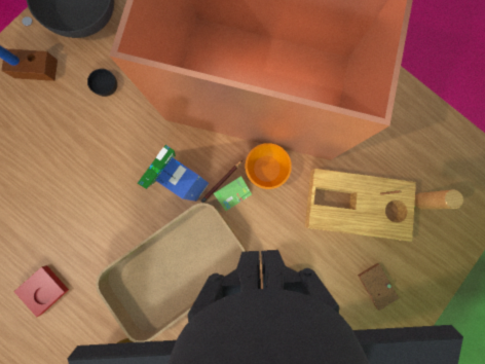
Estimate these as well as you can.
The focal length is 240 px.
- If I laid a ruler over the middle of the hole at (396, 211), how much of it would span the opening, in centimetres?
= 4.5
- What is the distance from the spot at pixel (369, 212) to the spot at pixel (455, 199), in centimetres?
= 14.4
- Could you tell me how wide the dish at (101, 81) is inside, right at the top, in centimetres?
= 5.1
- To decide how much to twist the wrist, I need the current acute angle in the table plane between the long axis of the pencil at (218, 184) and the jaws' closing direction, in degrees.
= 43
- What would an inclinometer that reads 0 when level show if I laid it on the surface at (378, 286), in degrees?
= 0
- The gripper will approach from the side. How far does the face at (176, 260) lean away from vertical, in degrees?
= 90
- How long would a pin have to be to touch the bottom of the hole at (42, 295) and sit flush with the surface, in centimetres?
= 0.4
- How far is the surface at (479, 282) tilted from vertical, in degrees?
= 0
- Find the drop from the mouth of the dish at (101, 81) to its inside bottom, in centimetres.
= 1.1
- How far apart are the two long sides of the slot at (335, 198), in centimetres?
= 3.5
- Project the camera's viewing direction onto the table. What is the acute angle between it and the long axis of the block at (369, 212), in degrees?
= 78
